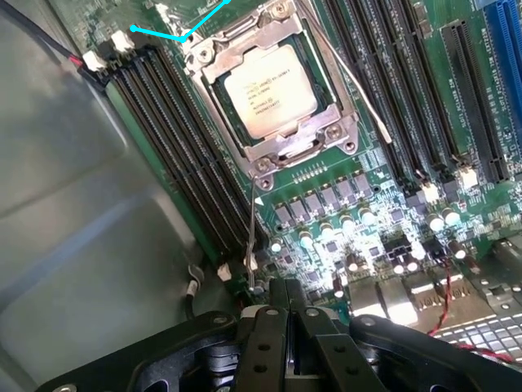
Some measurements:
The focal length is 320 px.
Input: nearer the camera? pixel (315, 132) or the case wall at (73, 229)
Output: case wall at (73, 229)
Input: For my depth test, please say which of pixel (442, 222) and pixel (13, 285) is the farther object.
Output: pixel (442, 222)
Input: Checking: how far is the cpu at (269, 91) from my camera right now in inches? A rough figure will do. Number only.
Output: 7
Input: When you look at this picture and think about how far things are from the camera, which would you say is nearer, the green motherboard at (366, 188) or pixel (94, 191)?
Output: pixel (94, 191)
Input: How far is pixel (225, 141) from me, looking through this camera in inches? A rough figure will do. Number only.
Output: 8
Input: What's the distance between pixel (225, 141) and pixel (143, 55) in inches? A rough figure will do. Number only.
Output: 3
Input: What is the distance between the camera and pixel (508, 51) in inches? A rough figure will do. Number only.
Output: 6
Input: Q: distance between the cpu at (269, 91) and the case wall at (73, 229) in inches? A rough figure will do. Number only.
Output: 5
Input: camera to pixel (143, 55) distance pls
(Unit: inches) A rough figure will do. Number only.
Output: 7
